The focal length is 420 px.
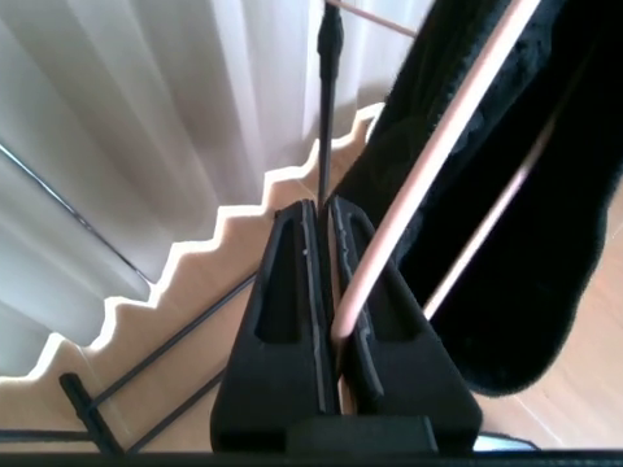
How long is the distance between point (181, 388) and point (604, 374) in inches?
46.32

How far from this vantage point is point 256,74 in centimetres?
106.0

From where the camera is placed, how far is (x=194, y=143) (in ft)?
3.561

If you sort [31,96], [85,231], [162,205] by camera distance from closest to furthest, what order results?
[31,96] → [85,231] → [162,205]

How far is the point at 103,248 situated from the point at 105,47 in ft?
1.547

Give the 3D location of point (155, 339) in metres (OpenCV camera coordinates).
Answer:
(-0.465, 0.314, 1.236)

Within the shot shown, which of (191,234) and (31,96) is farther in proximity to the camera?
(191,234)

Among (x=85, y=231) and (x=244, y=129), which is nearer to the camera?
(x=85, y=231)

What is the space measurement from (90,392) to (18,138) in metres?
0.797

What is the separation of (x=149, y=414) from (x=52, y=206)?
64.7cm

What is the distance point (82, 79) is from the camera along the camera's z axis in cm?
71.6

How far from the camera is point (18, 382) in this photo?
1.180 metres

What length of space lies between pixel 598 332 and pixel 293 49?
45.74 inches

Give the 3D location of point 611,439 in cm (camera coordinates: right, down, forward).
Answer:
(77.5, 53.3, 113.4)

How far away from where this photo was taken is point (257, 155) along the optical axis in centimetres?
128.3

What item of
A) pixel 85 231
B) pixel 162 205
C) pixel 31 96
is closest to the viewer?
pixel 31 96

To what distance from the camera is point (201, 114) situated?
100.7 centimetres

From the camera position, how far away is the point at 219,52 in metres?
0.878

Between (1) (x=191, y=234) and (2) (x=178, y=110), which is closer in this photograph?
(2) (x=178, y=110)

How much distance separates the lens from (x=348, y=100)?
1365mm

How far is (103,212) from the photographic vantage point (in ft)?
3.061

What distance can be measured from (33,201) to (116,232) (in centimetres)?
24.3

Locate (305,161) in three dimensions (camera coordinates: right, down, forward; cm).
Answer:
(-2.2, -24.6, 145.8)
